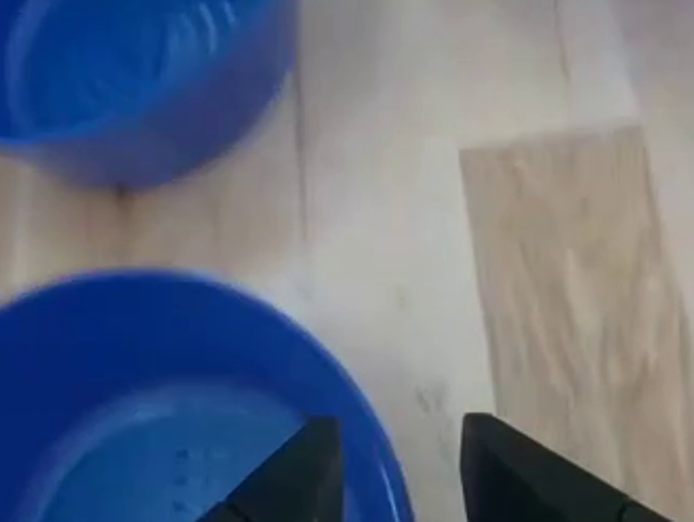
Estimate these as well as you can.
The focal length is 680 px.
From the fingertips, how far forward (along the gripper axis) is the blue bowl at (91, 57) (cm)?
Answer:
Approx. 14.1 centimetres.
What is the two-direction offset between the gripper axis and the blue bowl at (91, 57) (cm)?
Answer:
The gripper should go 9.3 centimetres to the left and 6.4 centimetres up.
